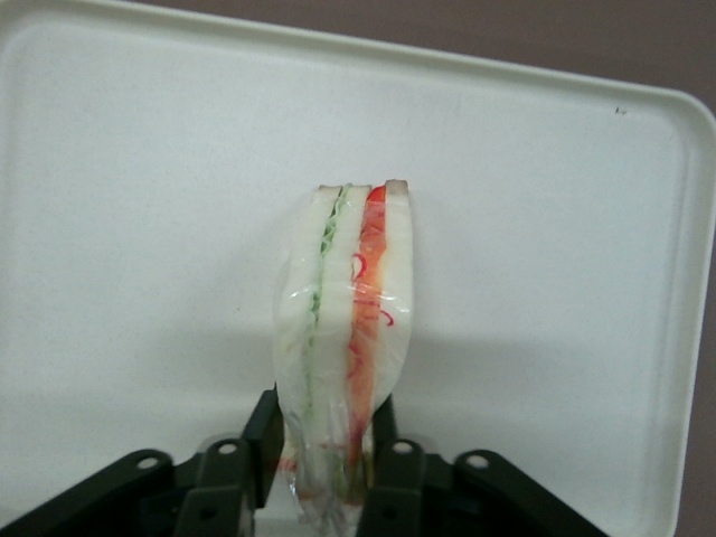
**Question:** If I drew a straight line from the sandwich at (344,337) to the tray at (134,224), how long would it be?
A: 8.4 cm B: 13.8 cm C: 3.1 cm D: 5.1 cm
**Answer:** B

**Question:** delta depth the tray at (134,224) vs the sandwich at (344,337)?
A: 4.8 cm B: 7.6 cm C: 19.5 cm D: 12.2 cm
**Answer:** B

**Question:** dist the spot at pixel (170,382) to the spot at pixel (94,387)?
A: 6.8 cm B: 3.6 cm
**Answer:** B

